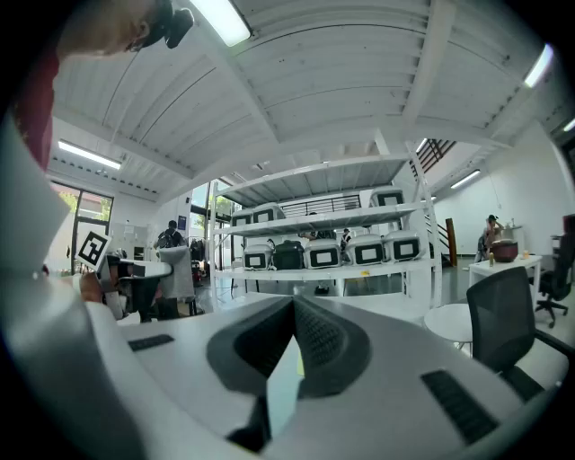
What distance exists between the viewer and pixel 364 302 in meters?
1.170

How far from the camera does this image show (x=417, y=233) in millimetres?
903

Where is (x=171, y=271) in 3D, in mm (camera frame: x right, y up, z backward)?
(-239, -86, -206)

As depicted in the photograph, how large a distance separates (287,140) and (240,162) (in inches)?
34.85

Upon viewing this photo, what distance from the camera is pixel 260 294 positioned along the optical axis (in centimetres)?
164.2

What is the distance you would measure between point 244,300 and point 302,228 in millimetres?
1057

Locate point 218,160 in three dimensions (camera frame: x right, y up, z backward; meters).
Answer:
(-1.432, 1.295, -2.256)

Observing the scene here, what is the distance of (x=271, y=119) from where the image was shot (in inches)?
61.57

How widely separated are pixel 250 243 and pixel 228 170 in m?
1.437

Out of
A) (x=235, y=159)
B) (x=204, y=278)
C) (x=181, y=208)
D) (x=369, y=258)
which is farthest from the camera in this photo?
(x=204, y=278)

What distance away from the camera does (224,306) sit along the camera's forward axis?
1171 millimetres

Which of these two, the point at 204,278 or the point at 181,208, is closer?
the point at 181,208

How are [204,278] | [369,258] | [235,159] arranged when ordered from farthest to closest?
[204,278]
[235,159]
[369,258]

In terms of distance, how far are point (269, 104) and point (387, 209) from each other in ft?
5.752

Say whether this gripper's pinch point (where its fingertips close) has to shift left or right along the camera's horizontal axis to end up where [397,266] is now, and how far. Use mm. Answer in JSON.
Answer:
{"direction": "right", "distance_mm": 722}

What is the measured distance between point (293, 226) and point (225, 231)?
664 millimetres

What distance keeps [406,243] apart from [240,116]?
235.5cm

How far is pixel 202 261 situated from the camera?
3.937m

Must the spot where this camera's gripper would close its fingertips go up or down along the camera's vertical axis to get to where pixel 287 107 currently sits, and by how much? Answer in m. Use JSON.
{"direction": "up", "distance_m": 1.586}

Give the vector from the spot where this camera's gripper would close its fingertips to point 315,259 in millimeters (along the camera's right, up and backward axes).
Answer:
(200, -218, -1033)

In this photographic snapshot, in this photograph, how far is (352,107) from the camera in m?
1.371

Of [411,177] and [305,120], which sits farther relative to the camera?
[305,120]

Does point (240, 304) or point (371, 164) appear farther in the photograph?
point (240, 304)

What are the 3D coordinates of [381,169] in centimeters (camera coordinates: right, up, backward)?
(82.1, 54.6, -108.0)

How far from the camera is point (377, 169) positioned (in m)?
1.092

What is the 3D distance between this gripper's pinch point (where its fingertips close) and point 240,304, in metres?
1.508

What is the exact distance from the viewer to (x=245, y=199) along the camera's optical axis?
1597 mm
